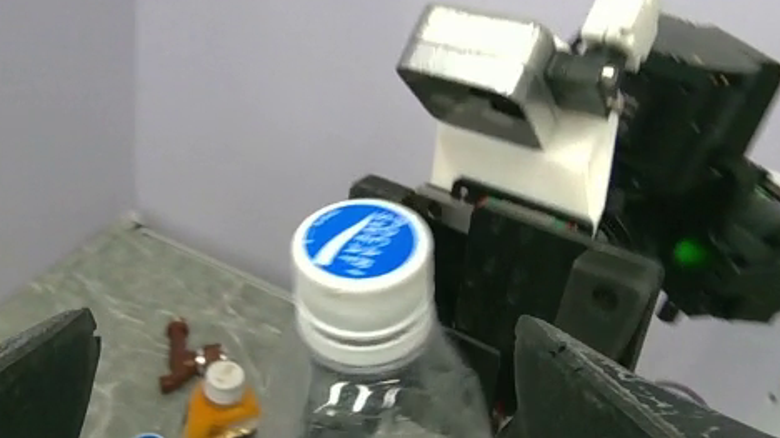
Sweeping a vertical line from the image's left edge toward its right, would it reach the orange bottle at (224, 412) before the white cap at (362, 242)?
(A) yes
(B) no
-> A
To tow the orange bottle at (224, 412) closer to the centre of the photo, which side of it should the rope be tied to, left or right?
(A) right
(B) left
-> A
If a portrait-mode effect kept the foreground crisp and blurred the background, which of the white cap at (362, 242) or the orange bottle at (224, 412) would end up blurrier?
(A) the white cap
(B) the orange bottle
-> B
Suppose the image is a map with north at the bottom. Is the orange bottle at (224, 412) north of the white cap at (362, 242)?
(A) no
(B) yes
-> B
